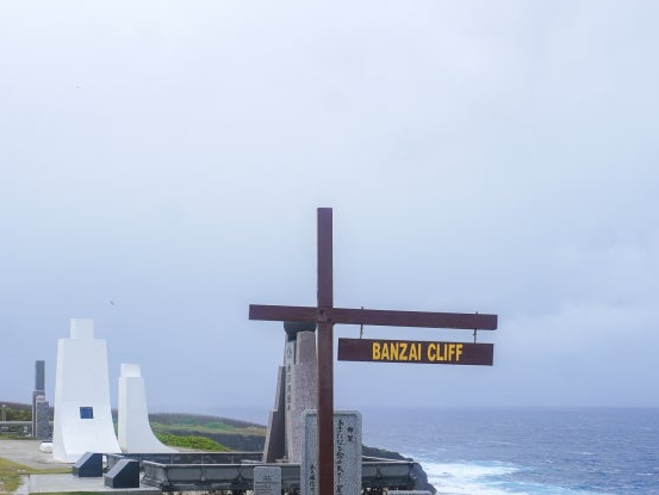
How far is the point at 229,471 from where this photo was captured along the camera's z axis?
18.0 meters

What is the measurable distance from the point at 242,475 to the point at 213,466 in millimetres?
613

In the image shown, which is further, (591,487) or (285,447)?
(591,487)

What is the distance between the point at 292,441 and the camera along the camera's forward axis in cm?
1989

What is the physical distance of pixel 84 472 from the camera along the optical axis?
20.7 m

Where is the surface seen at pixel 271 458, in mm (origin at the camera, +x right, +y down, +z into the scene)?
(-1331, 4821, 20323)

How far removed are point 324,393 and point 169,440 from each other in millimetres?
29914

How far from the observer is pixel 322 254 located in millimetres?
5987

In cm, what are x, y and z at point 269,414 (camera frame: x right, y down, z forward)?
(-139, 390, 2081)

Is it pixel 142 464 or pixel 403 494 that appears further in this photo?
pixel 142 464

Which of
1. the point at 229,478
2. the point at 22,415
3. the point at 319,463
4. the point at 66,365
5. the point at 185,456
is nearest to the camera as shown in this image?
the point at 319,463

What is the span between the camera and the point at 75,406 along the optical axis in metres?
27.5

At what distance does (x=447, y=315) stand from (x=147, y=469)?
14242mm

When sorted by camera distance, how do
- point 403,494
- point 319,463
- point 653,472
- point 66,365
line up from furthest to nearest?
point 653,472, point 66,365, point 403,494, point 319,463

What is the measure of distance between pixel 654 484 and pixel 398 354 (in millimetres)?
67855

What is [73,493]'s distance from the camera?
17.2 metres

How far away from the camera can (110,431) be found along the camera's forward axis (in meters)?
27.6

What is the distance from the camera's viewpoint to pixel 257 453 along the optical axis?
23059mm

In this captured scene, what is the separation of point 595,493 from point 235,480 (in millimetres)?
48860

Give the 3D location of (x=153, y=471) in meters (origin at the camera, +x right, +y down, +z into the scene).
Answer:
(-3.68, 4.68, 18.60)

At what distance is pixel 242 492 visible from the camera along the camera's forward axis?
59.0 ft

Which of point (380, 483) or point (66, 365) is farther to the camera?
point (66, 365)

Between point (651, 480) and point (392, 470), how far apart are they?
59395 mm
